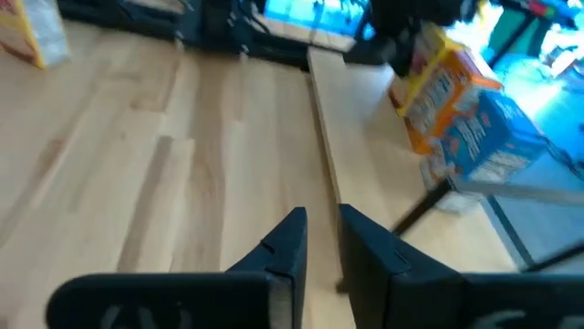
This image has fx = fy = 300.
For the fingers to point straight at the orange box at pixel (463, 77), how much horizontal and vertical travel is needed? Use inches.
You'd go 7.0 inches right and 1.2 inches up.
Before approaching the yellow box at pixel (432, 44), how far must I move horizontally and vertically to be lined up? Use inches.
Roughly 6.6 inches right and 2.7 inches up.
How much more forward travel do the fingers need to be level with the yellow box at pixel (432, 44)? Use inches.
Approx. 12.7 inches.
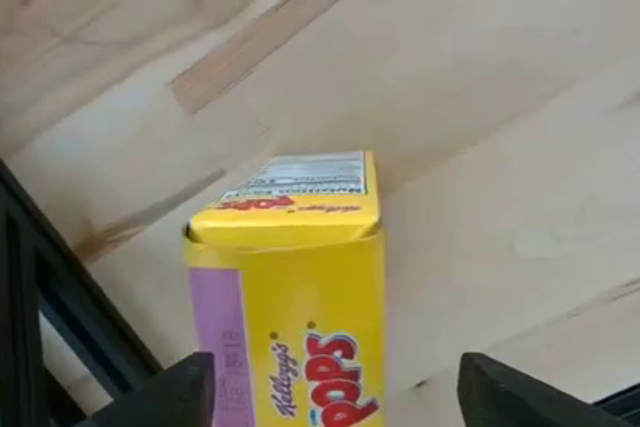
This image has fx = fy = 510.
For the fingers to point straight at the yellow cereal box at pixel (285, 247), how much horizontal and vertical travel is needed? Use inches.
You'd go 0.5 inches left and 1.1 inches up.
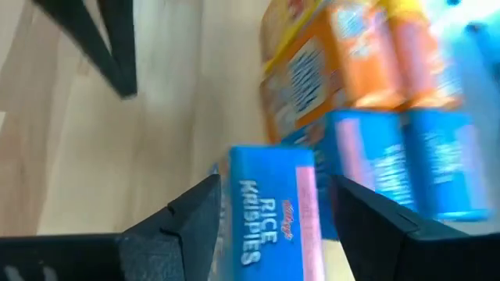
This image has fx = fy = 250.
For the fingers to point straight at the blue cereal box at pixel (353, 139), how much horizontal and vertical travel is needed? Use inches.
You'd go 1.7 inches right and 0.3 inches up.
